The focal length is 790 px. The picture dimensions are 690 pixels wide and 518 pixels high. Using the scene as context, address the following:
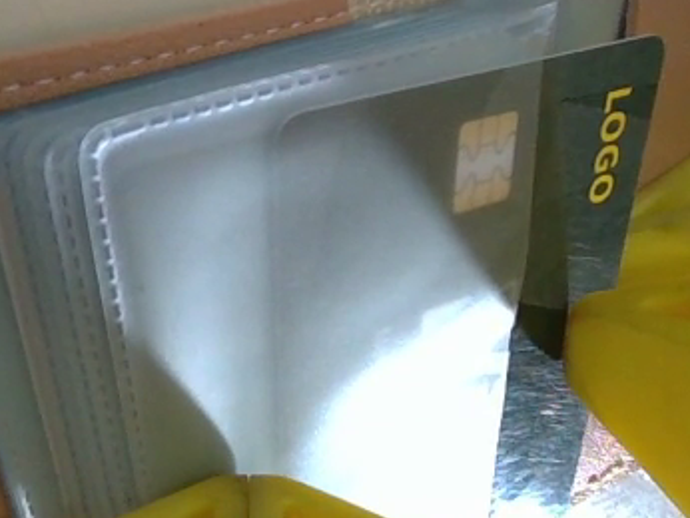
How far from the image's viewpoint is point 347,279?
0.089 meters

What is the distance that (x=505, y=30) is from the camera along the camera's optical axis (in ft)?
0.282

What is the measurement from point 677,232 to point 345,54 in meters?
0.061

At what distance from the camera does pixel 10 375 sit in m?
0.074

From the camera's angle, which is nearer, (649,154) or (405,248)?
(405,248)

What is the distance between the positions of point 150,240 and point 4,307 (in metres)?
0.016

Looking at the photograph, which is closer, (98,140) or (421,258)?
(98,140)

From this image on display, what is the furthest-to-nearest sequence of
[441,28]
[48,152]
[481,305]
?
1. [481,305]
2. [441,28]
3. [48,152]

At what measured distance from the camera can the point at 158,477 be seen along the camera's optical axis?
0.084m

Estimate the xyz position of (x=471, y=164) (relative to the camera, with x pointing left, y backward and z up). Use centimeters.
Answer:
(-1.4, -9.1, 1.1)

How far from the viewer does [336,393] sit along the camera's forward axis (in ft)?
0.316

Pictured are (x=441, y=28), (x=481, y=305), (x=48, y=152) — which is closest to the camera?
(x=48, y=152)

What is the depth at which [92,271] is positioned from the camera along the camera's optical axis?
6.9cm

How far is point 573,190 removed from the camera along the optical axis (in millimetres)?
102

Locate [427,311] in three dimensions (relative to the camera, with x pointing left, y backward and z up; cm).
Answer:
(-1.0, -9.9, -0.6)

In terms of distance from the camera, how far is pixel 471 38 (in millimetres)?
84

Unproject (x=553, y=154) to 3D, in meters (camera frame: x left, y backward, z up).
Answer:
(-0.025, -0.098, 0.013)

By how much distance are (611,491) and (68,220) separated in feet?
0.446

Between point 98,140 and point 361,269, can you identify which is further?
point 361,269

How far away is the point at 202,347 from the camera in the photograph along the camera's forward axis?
0.261 feet

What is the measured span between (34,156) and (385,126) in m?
0.036

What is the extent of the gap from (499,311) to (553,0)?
3.9 centimetres

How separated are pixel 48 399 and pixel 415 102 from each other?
4.8 centimetres
